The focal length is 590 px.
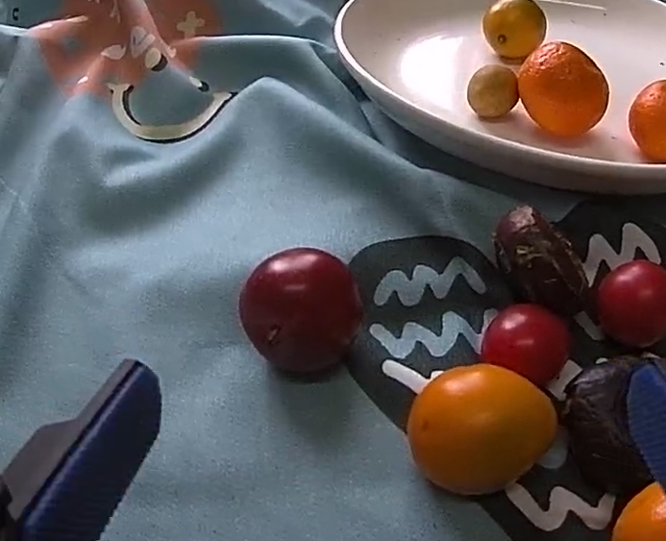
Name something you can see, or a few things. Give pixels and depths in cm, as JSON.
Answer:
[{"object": "dark purple fruit", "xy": [607, 418], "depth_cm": 15.5}]

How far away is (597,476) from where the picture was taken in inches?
6.19

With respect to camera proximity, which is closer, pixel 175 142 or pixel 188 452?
pixel 188 452

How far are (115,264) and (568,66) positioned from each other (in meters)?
0.215

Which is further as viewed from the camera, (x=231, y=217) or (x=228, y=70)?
(x=228, y=70)

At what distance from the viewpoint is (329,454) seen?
0.176 m

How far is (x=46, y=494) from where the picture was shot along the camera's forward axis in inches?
2.98

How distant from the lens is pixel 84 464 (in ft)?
0.280

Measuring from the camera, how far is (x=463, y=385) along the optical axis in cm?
15.6

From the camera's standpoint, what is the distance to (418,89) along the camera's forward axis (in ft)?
0.990

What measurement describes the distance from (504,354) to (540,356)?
0.012 meters

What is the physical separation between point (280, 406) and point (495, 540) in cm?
7.9

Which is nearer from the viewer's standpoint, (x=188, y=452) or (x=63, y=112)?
(x=188, y=452)

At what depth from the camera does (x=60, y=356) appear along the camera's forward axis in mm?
194

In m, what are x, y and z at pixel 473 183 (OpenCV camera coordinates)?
(0.059, -0.036, 0.242)

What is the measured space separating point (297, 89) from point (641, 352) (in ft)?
0.687

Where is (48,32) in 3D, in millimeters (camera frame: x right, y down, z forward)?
(-174, -136, 304)

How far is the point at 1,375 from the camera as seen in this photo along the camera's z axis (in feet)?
0.604
